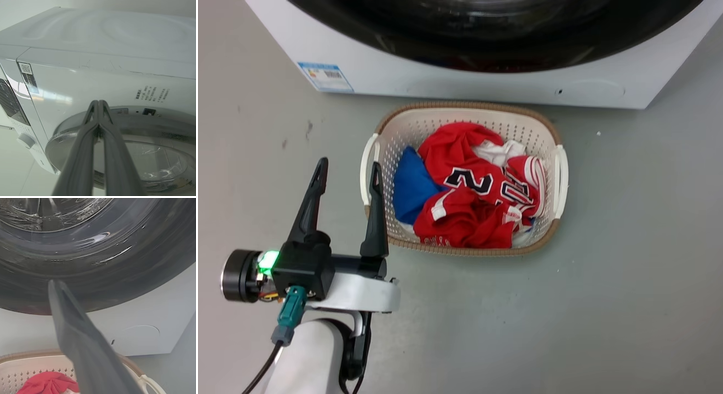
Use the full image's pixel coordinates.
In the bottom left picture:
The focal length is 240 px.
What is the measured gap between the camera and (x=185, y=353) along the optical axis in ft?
2.403

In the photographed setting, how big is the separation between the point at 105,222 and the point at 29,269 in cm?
15.2

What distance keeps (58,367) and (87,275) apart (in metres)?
0.210

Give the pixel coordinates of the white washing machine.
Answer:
[5, 331]

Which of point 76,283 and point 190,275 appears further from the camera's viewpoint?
point 190,275

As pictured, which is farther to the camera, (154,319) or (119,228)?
(154,319)

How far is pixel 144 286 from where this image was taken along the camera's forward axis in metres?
0.423

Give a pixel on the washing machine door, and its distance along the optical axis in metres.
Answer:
(15, 268), 0.354 metres

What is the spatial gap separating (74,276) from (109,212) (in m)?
0.126

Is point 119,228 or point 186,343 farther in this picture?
point 186,343

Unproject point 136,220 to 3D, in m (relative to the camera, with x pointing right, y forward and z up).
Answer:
(0.058, 0.395, 0.118)

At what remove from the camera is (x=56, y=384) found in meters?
0.480

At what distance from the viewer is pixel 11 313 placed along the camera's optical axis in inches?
17.47

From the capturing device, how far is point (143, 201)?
0.395 meters

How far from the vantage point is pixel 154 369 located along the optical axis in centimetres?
67.4

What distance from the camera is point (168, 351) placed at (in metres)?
0.682

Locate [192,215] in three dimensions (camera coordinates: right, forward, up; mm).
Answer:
(128, 375, 114)

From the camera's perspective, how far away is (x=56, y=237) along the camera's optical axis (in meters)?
0.402
